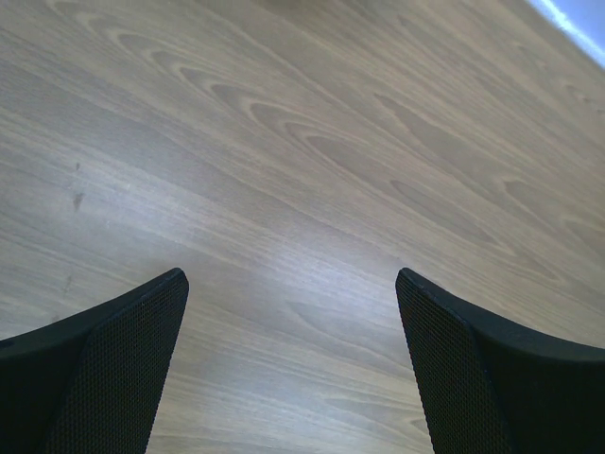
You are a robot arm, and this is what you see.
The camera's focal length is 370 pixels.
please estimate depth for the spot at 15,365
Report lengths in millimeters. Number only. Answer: 63
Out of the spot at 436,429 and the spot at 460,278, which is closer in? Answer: spot at 436,429
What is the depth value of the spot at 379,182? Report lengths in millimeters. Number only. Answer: 363
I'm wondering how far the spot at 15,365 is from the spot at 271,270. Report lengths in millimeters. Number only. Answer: 256
